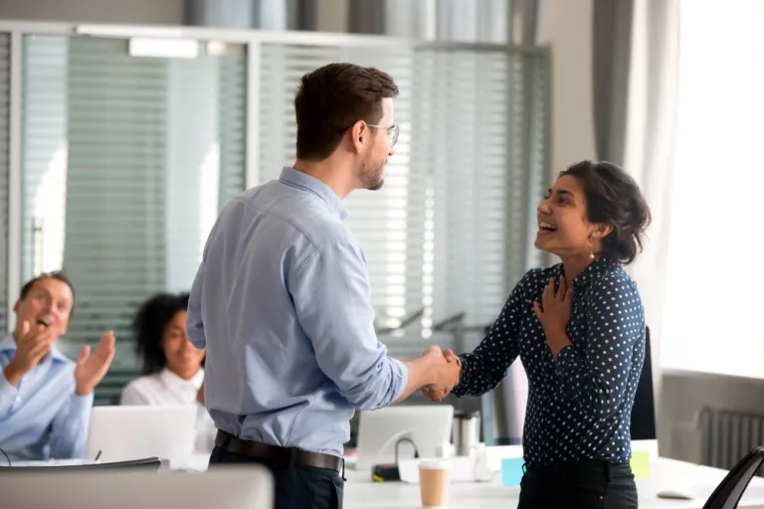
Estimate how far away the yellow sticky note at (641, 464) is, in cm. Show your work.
Opposite edges: (640, 450), (640, 478)
Physical size parallel to the image plane ≈ 7.9 cm
Apparent size = 478 − 450 = 28 px
Focal length ≈ 1760 px
Distance = focal length × physical size / apparent size = 1760 × 7.9 / 28 = 496.6 cm
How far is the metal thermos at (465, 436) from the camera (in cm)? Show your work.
Opposite edges: (465, 412), (465, 456)
Physical size parallel to the image plane ≈ 14.9 cm
Apparent size = 456 − 412 = 44 px
Distance = focal length × physical size / apparent size = 1760 × 14.9 / 44 = 596.0 cm
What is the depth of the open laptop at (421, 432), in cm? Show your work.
Opposite edges: (357, 441), (452, 422)
Physical size parallel to the image plane ≈ 30.3 cm
Apparent size = √((452 − 357)² + (441 − 422)²) = 97 px
Distance = focal length × physical size / apparent size = 1760 × 30.3 / 97 = 549.8 cm
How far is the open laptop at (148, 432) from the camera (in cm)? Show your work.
Opposite edges: (88, 430), (195, 438)
Physical size parallel to the image plane ≈ 31.5 cm
Apparent size = √((195 − 88)² + (438 − 430)²) = 107 px
Distance = focal length × physical size / apparent size = 1760 × 31.5 / 107 = 518.1 cm
